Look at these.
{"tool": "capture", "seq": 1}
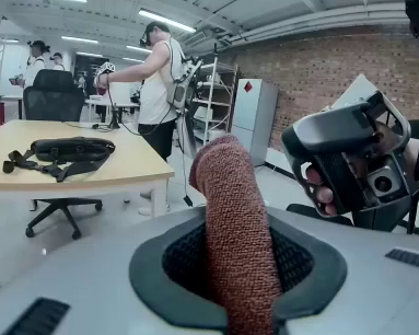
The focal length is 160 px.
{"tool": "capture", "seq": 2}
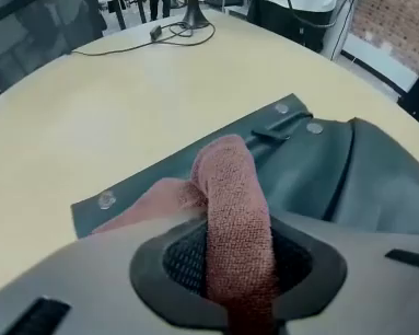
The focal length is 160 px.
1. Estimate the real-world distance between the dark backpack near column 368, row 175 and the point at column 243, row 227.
about 13.4 centimeters
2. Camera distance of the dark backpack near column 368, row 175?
about 11.5 centimeters
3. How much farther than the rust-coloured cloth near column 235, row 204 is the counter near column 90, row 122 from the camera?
about 15.3 centimeters
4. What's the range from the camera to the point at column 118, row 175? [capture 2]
about 19.4 centimeters
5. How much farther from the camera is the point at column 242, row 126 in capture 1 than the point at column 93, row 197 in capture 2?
252.1 centimeters
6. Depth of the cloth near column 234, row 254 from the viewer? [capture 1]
about 7.4 centimeters
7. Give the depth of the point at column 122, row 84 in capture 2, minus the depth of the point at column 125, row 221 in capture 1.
-112.4 centimeters
